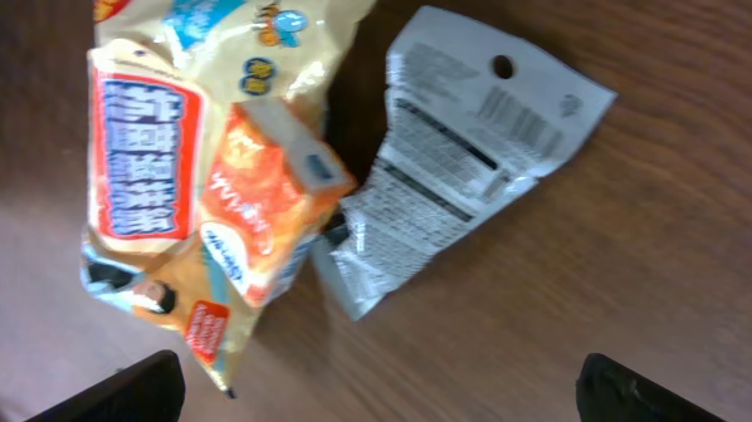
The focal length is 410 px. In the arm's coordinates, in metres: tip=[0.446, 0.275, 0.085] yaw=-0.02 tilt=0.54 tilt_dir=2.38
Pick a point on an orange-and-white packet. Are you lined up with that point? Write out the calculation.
Orange-and-white packet: pixel (279, 181)
Where the gripper would land: (464, 291)
Error right in the image: about -0.053 m
Error up in the image: about 0.046 m
Image right, in the arm's axes = (cos(yaw), sin(yaw)) = (cos(-0.02), sin(-0.02)) = (1.000, -0.020)
Image up, in the arm's axes = (-sin(yaw), cos(yaw)) = (0.020, 1.000)
Move = error right * image right + error up * image up = -0.053 * (1.000, -0.020) + 0.046 * (0.020, 1.000) = (-0.052, 0.047) m
Target = tip + move = (0.446, 0.275) + (-0.052, 0.047) = (0.394, 0.322) m
Distance to move = sqrt((-0.052)^2 + 0.047^2) = 0.070 m
Lined up (within 0.02 m)? 0.070 >= 0.02, so no
